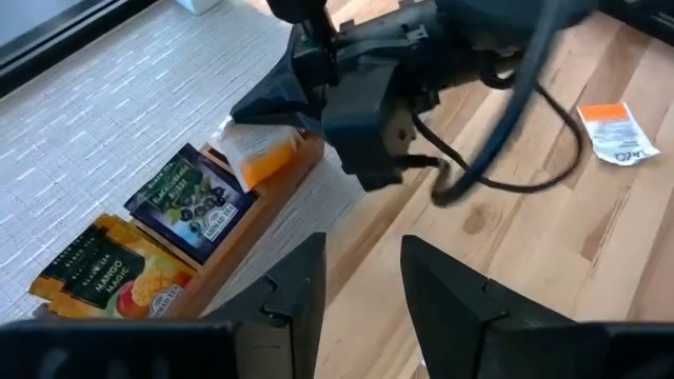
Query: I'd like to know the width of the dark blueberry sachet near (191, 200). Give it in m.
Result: Approximately 0.070 m.
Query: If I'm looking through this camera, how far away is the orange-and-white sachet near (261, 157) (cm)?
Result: Approximately 28.2 cm.
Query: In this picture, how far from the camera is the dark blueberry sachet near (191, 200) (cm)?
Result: Approximately 26.8 cm.
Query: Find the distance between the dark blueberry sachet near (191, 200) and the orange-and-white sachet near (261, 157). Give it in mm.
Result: Approximately 65 mm.
